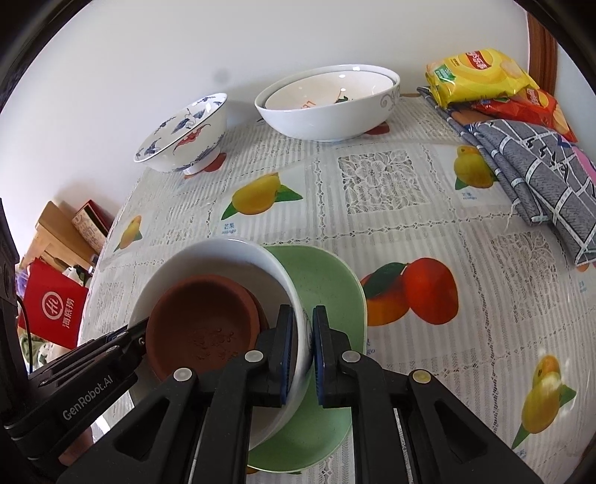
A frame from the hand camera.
> How far from the camera would you say pixel (391, 225) is?
(A) 184 millimeters (B) 93 millimeters
(A) 184 millimeters
> How far from the camera would you say pixel (471, 108) is?
(A) 228 millimeters (B) 112 millimeters
(A) 228 millimeters
> Pixel (170, 83) is how far from the camera?
(A) 136 millimeters (B) 431 millimeters (C) 200 millimeters (D) 293 millimeters
(D) 293 millimeters
